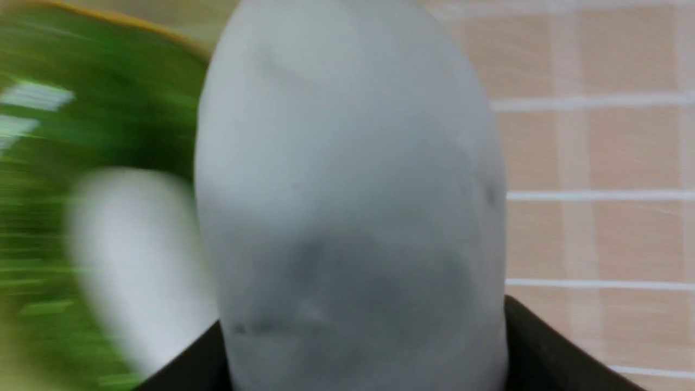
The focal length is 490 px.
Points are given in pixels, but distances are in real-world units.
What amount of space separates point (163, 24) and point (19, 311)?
15.8cm

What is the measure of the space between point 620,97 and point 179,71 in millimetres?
181

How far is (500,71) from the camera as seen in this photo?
0.199 meters

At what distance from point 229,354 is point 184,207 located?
0.486ft

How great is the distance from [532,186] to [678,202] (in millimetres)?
58

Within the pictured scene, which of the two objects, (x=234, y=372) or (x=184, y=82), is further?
(x=184, y=82)

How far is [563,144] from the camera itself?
0.202 m

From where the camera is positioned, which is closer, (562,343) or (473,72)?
(562,343)

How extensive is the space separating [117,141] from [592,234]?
8.30 inches

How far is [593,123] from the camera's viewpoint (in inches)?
7.83

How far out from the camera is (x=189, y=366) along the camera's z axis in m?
0.084

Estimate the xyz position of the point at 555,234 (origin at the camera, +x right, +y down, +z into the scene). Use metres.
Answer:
(0.084, 0.013, 0.209)

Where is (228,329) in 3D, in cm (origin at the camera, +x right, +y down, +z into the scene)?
(-2.6, 2.5, 9.9)

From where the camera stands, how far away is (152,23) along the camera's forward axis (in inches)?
8.36

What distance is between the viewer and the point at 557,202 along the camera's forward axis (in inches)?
8.13

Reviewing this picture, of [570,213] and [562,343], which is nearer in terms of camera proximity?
[562,343]

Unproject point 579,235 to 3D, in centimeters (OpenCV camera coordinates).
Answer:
(9.3, 1.3, 20.8)

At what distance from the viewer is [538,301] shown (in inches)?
8.48

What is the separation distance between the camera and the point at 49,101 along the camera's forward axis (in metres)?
0.216

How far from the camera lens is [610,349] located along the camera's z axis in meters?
0.215

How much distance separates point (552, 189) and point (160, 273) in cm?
17.8
